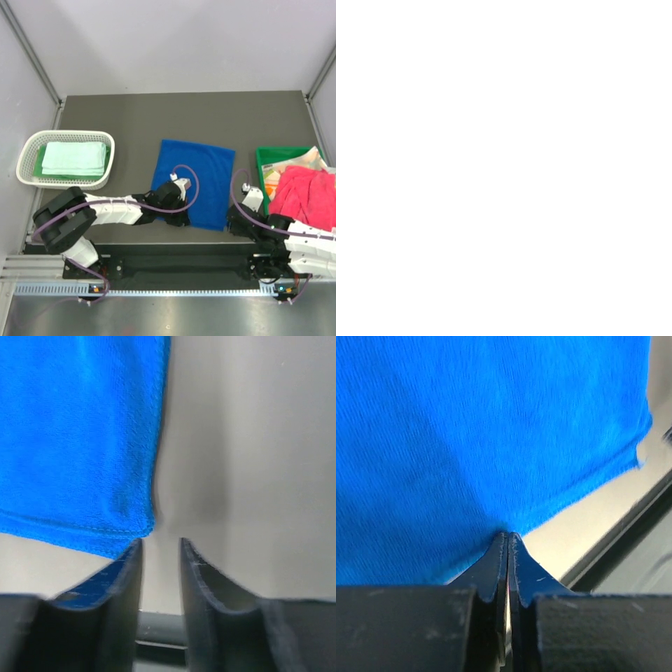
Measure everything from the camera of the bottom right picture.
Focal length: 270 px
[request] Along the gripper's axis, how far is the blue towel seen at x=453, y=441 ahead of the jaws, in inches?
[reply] 0.6
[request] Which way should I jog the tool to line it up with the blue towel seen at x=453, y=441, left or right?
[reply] left
